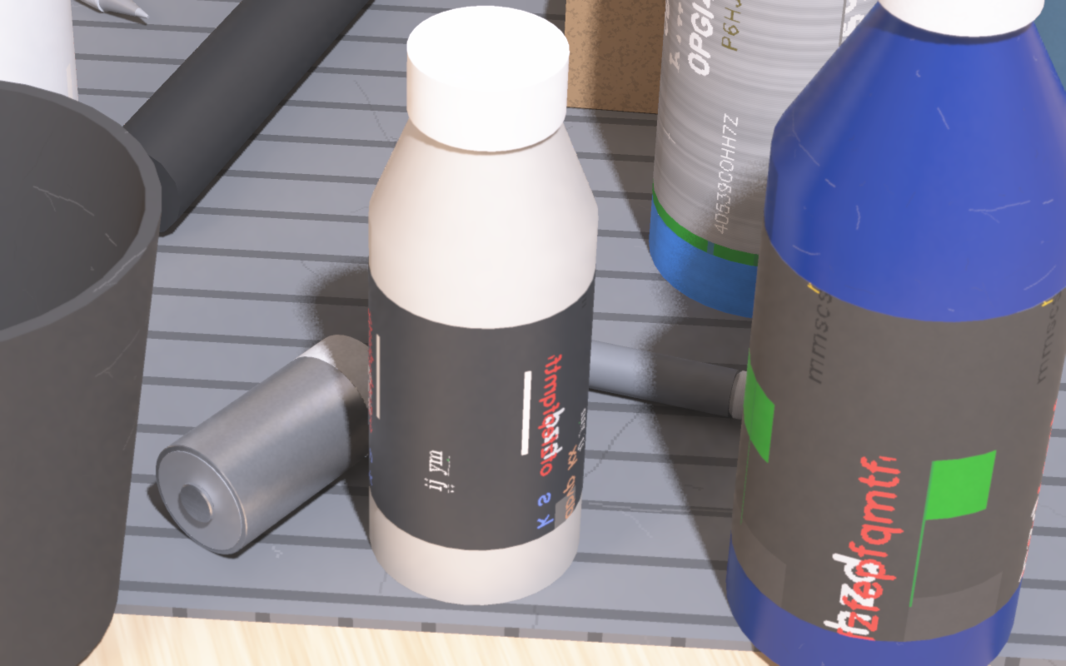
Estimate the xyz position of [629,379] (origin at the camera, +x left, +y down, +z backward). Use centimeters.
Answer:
(-2.1, 1.0, -61.0)

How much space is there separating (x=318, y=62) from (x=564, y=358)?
219 millimetres

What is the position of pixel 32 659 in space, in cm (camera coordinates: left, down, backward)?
(9.7, 6.3, -53.0)

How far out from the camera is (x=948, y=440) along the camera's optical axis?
1.654 feet

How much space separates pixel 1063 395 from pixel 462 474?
0.521 feet

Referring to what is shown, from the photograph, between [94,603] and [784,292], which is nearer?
[784,292]

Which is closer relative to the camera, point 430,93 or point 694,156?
point 430,93

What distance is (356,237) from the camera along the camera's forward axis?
2.174ft

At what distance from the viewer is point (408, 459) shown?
1.781 ft

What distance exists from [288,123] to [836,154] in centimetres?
24.8

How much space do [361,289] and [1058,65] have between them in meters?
0.169

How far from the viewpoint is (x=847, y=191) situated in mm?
482

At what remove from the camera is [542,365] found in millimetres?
527

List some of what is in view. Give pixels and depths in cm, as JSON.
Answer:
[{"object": "battery", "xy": [270, 447], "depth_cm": 56.2}]

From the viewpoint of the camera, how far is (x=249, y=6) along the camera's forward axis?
699 millimetres

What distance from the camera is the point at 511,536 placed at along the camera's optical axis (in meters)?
0.551

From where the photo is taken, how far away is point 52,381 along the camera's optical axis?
18.97 inches

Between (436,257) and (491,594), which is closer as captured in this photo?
(436,257)
